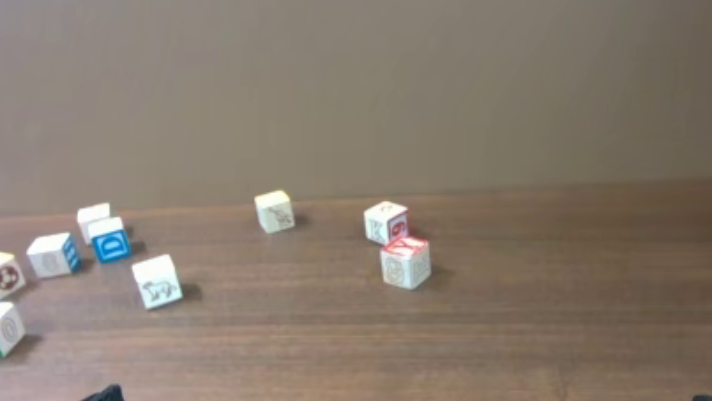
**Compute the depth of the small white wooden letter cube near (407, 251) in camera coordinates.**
0.461 m

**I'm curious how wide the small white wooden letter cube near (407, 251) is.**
0.039 m

